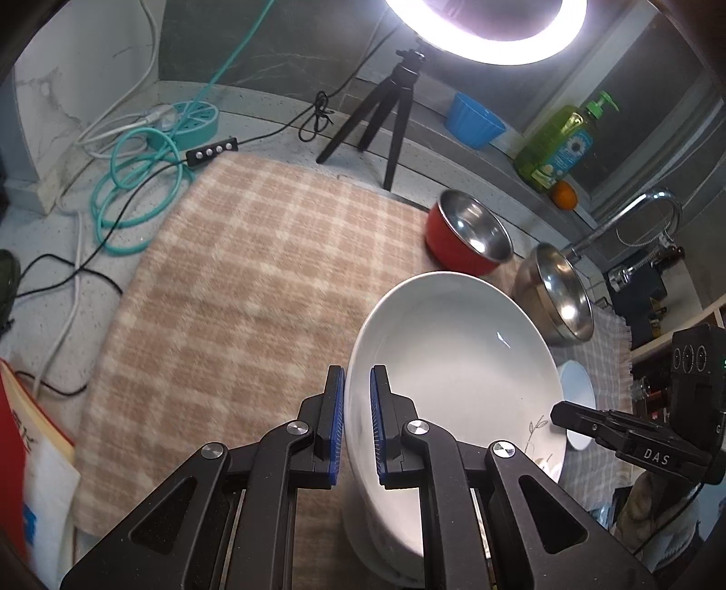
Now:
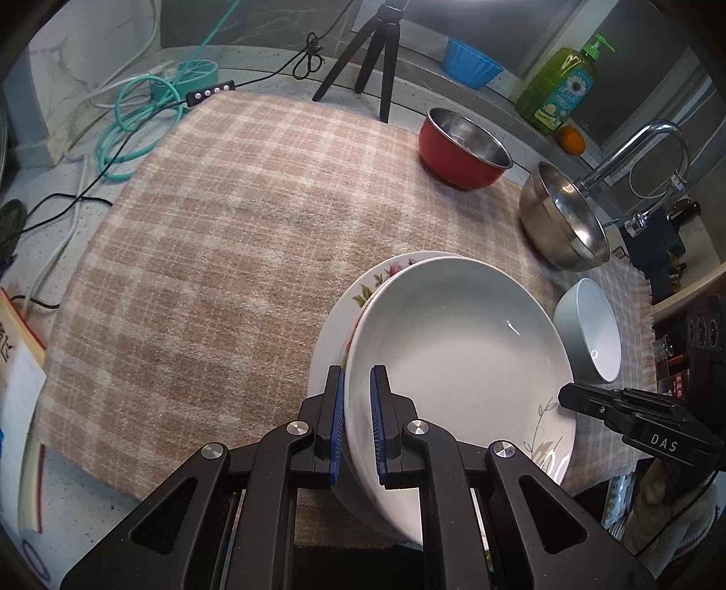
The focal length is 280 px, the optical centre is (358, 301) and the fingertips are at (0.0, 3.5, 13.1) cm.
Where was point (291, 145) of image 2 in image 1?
[302, 236]
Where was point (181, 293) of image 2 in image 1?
[213, 409]
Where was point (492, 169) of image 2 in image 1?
[493, 264]
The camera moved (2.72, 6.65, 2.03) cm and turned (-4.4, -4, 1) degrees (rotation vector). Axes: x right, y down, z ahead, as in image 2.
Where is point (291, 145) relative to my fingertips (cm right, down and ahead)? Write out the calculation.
Same point in image 1: (302, 236)
Lens distortion: too large to triangulate
Estimated depth ≈ 22.4 cm
Right of the camera ≈ -6.2 cm
Down from the camera ≈ -14.4 cm
Offset = (right, down, depth) − fingertips = (-6.2, -14.4, 22.4) − (0.0, 3.5, 13.1) = (-6.2, -17.9, 9.3) cm
Between the fingers? no
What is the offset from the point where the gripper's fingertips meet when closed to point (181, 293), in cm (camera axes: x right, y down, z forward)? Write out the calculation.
Same point in image 1: (213, 409)
Lens distortion: too large to triangulate
Estimated depth ≈ 15.2 cm
Right of the camera ≈ -11.2 cm
Down from the camera ≈ -0.5 cm
Offset = (right, down, depth) − fingertips = (-11.2, -0.5, 15.2) − (0.0, 3.5, 13.1) = (-11.2, -4.0, 2.1) cm
Between the fingers? no
